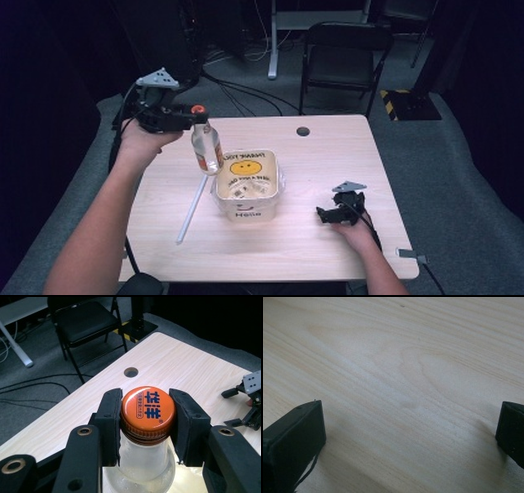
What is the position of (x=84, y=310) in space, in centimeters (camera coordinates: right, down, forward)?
(-34.8, -63.8, 133.3)

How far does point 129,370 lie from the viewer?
2.039ft

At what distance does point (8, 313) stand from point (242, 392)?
212.8 cm

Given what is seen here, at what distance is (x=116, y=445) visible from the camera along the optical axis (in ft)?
0.26

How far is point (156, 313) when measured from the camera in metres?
1.76

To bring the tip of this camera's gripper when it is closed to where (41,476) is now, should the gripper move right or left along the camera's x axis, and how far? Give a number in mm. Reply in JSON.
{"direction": "left", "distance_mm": 41}

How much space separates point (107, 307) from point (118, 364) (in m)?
1.84

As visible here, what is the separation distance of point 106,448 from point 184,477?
0.31m

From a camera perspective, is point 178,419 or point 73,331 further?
point 73,331

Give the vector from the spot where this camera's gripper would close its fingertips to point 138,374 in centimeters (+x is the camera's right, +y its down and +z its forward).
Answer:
(1.7, -7.8, 49.1)

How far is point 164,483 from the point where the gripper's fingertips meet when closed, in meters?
0.06

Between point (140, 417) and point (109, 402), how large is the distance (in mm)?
18

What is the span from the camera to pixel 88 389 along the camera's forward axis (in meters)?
0.58

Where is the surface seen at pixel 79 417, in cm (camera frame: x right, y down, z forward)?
(-14.9, 6.6, 51.9)

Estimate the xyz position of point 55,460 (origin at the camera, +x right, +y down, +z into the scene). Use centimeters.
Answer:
(-2.7, 2.4, 6.5)

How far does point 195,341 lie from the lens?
1565mm

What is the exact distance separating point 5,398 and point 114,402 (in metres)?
1.70

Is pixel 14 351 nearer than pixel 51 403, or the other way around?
pixel 51 403

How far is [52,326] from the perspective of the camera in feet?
6.71

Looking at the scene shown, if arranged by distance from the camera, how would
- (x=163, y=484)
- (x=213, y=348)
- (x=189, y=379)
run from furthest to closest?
(x=213, y=348), (x=189, y=379), (x=163, y=484)

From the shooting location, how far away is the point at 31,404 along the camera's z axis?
1382 millimetres

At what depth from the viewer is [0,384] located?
5.058ft

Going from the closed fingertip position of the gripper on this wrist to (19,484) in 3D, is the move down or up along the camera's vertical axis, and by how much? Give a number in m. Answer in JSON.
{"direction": "down", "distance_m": 0.017}

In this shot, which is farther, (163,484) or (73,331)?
(73,331)

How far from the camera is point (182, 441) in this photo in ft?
0.27

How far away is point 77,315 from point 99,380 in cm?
92.3

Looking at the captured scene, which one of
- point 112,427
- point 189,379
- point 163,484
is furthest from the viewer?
point 189,379
